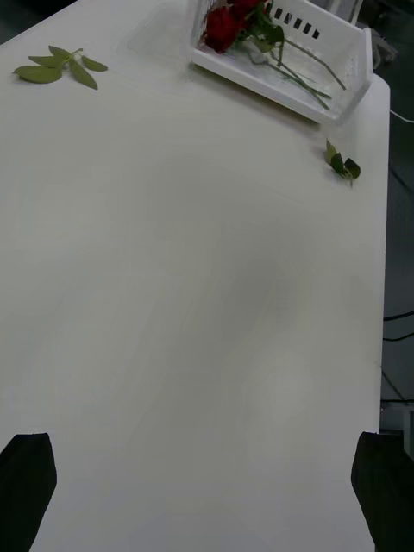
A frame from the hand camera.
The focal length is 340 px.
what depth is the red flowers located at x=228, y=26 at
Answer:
0.677 metres.
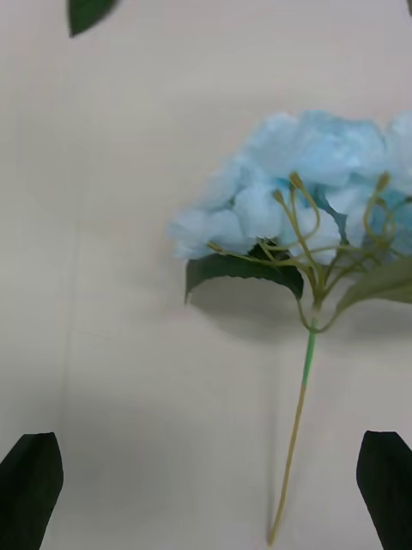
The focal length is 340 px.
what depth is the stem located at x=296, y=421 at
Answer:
0.238 metres.
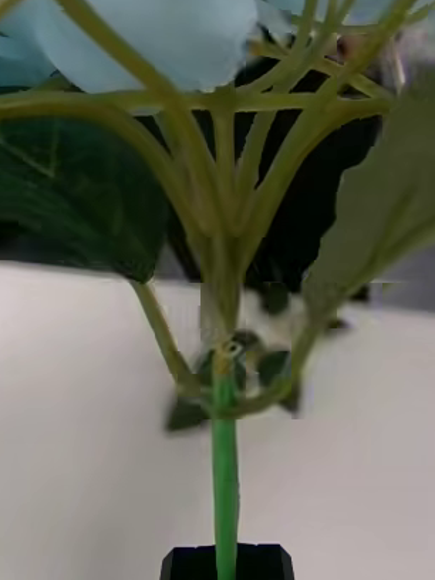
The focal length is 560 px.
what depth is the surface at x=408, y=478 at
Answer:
0.354 metres.
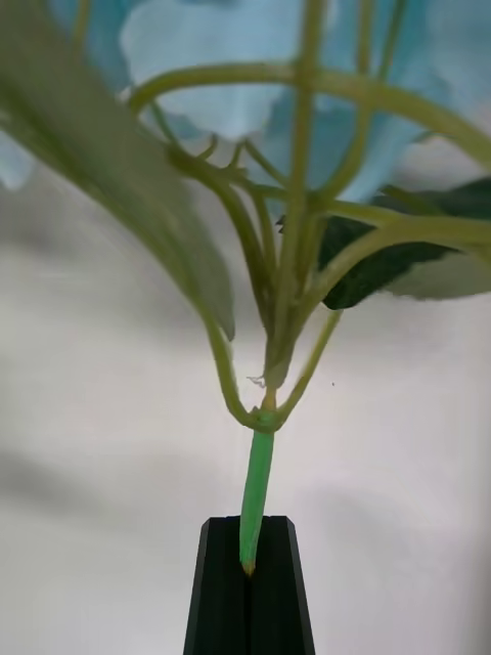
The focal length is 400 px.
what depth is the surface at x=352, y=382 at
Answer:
0.145 metres.
